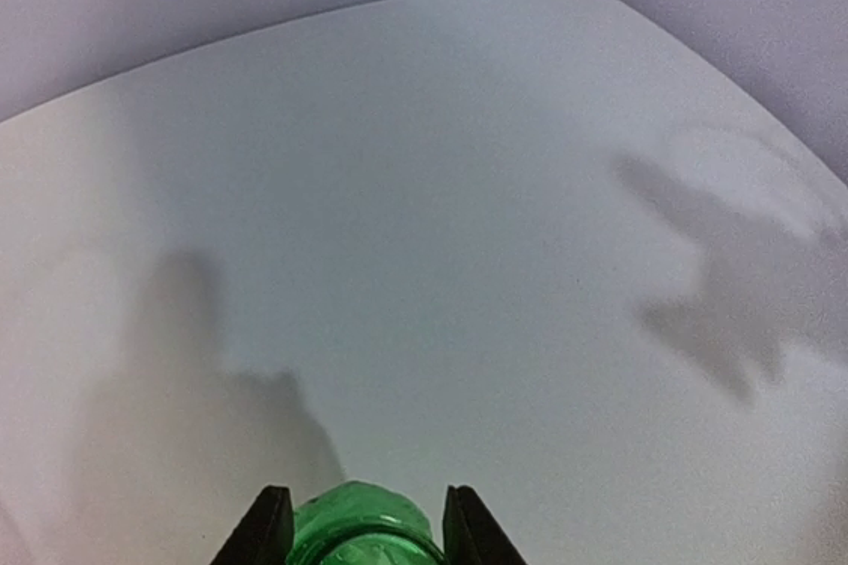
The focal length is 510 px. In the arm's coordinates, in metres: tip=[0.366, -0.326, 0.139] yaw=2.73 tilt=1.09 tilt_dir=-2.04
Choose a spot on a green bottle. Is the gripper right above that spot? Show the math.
Green bottle: pixel (365, 556)
Going straight down, the gripper lands at: (332, 552)
Offset right in the image ≈ 0.000 m
Offset up in the image ≈ -0.009 m
Image right, in the arm's axes = (cos(yaw), sin(yaw)) = (cos(2.73), sin(2.73)) = (-0.916, 0.400)
Image up, in the arm's axes = (-sin(yaw), cos(yaw)) = (-0.400, -0.916)
Move = offset right × image right + offset up × image up = 0.000 × (-0.916, 0.400) + (-0.009) × (-0.400, -0.916) = (0.004, 0.008) m
Goal = tip + move = (0.366, -0.326) + (0.004, 0.008) = (0.370, -0.318) m
Length of the move = √(0.004² + 0.008²) = 0.009 m
Lined up (within 0.02 m)? 0.009 < 0.02, so yes
